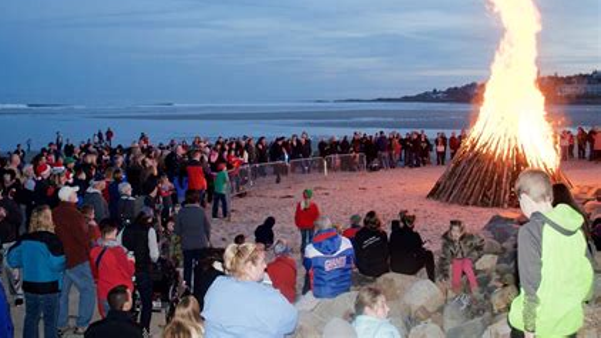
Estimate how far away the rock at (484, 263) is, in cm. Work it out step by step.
Edge pixels: (474, 263), (497, 263)
Actual size ≈ 30.0 cm
Apparent size = 497 - 474 = 23 px
Focal length ≈ 710 px
Depth = focal length * actual size / apparent size = 710 * 30.0 / 23 = 926.1 cm
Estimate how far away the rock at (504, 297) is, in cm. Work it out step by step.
Edge pixels: (512, 285), (495, 313)
Actual size ≈ 36.4 cm
Apparent size = sqrt((512 - 495)^2 + (313 - 285)^2) = 33 px
Depth = focal length * actual size / apparent size = 710 * 36.4 / 33 = 783.2 cm
